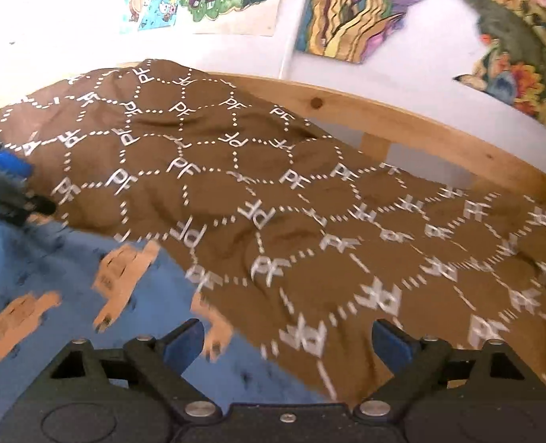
### how far apart point 67,118 and the wooden bed rail at 424,133
Reply in plain English.
Straight-line distance, point 67,118 to the wooden bed rail at 424,133: 504 mm.

### how far apart point 330,226 and point 479,49
Reply in plain English.
Straight-line distance, point 330,226 to point 479,49: 427 mm.

### how far apart point 107,342 and point 451,82
Reply in plain English.
Straight-line distance, point 107,342 to point 451,82: 580 mm.

### how far apart point 225,193 and point 305,258
Reply in plain English.
Straight-line distance, point 225,193 to point 305,258: 111 mm.

